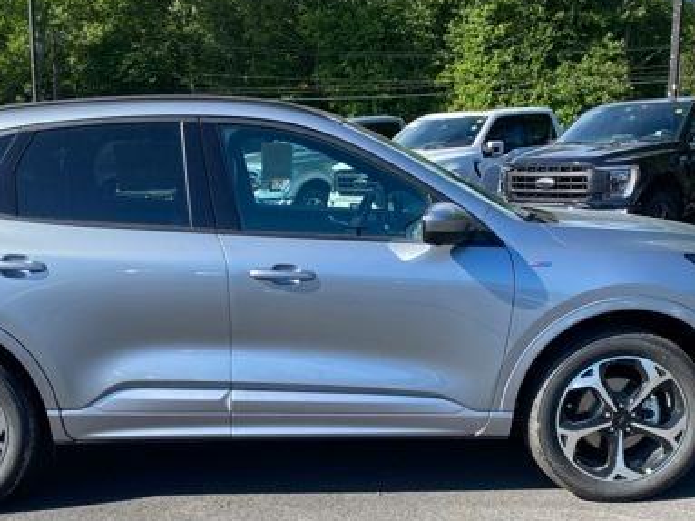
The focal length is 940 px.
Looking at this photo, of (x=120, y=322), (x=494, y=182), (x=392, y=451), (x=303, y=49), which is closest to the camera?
(x=120, y=322)

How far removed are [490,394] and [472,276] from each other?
1.70 ft

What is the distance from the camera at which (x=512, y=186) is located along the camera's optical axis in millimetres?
11534

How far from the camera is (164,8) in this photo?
51098 millimetres

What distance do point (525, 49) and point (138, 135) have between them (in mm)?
51159

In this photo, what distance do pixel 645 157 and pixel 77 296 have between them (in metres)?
8.53

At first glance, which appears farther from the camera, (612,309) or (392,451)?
(392,451)

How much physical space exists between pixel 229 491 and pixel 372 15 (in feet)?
185

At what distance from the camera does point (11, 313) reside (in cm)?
384

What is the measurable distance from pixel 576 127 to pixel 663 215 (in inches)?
79.8

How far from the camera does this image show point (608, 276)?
4.02 m

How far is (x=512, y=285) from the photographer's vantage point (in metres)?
3.98

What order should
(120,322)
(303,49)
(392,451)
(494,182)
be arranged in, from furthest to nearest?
(303,49) > (494,182) > (392,451) > (120,322)

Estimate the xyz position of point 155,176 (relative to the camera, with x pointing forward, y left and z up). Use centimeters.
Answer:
(402, 82, 36)

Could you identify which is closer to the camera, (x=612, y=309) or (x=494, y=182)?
(x=612, y=309)

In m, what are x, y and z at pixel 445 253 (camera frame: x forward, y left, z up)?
(3.98, -0.41, 0.03)

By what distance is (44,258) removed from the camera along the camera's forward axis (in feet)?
12.6

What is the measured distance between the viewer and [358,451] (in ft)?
15.8

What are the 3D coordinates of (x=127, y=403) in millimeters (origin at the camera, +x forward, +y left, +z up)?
(3920, 929, -606)

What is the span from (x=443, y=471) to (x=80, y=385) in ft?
5.78

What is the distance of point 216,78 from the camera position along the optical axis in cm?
5468

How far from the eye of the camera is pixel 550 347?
4.11 meters

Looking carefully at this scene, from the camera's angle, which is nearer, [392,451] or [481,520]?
[481,520]
